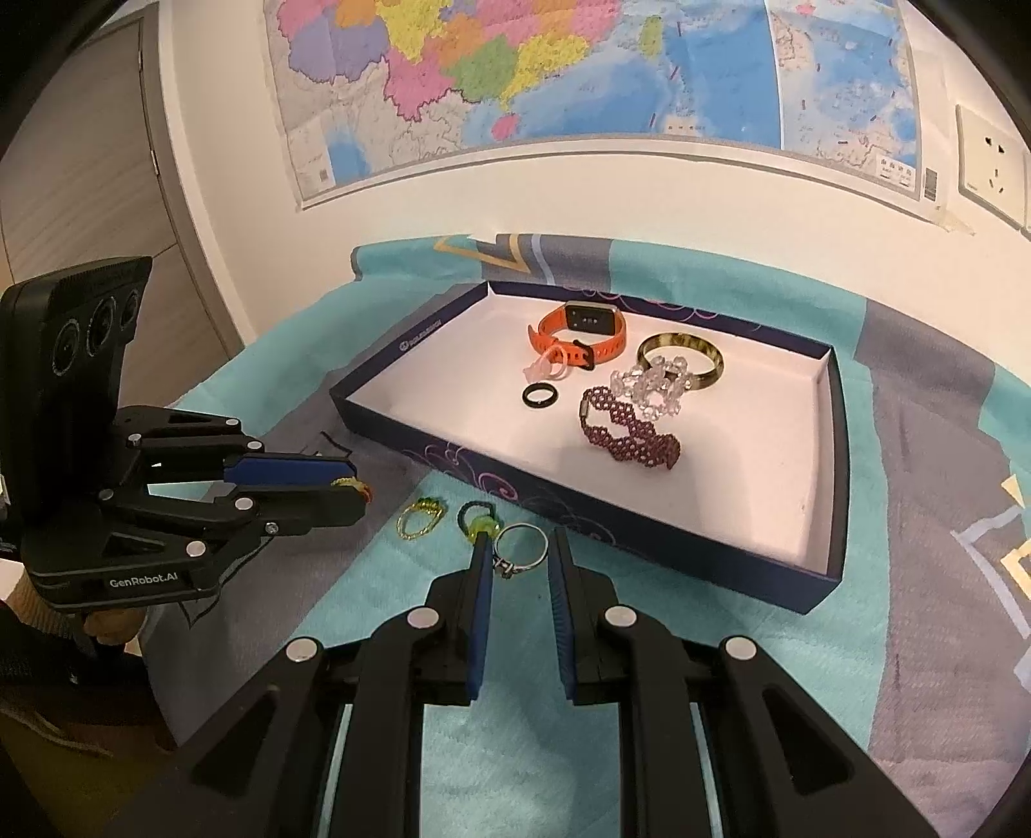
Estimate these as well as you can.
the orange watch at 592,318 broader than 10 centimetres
No
